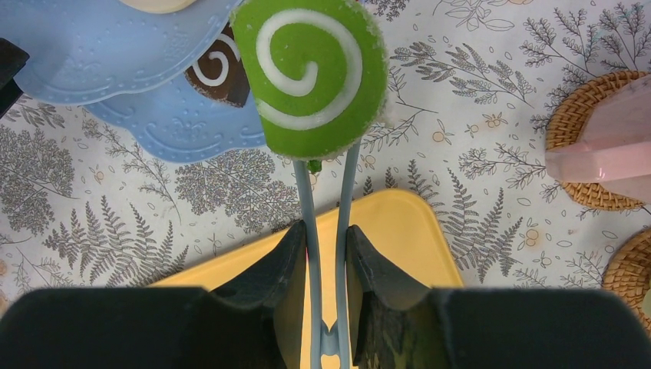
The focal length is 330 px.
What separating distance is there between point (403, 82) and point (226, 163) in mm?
163

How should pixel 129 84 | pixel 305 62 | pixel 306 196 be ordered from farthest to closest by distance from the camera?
pixel 129 84
pixel 306 196
pixel 305 62

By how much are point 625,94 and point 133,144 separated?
1.197 ft

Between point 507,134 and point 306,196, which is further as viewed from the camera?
point 507,134

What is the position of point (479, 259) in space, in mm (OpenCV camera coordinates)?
(122, 57, 267)

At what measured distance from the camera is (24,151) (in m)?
0.320

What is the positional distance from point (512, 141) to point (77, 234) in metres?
0.402

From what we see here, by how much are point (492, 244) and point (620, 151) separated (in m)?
0.132

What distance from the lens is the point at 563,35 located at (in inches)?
9.40

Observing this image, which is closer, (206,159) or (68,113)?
(206,159)

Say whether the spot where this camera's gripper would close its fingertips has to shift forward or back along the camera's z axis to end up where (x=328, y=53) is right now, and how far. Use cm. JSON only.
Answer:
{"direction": "back", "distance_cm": 4.4}

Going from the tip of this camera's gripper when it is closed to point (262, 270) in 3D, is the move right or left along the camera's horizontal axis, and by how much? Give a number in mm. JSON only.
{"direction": "left", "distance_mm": 17}

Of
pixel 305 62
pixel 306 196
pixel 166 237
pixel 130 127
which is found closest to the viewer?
pixel 305 62

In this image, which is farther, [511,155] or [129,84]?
[511,155]

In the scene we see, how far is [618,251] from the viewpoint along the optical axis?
0.813 feet

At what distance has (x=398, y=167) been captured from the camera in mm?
268

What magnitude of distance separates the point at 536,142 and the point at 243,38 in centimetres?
23.4

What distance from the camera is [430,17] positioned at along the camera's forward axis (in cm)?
25.1

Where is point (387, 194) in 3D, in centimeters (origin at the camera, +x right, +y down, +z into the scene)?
(4.7, 0.5, 26.7)

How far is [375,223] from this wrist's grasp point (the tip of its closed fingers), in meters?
0.129

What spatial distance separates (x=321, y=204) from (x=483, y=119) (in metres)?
0.144

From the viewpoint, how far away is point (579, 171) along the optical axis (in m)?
0.157

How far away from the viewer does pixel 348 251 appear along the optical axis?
0.394 feet

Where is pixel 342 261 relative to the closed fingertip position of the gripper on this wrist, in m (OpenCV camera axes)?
(0.007, 0.016, 0.004)

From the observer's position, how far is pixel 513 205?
25.8 cm

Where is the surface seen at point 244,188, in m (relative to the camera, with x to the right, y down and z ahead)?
(-0.074, 0.000, 0.290)

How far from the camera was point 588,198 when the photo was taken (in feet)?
0.802
